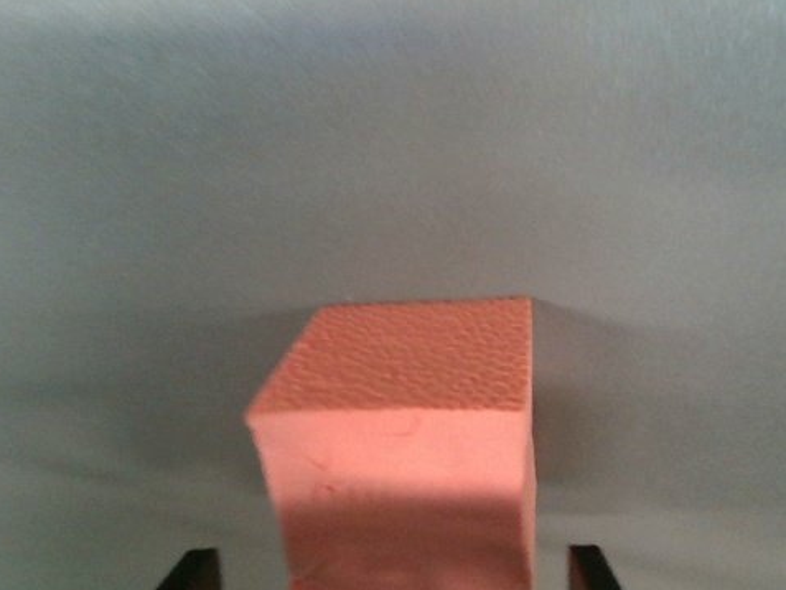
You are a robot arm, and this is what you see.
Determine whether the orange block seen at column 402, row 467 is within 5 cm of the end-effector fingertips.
Yes.
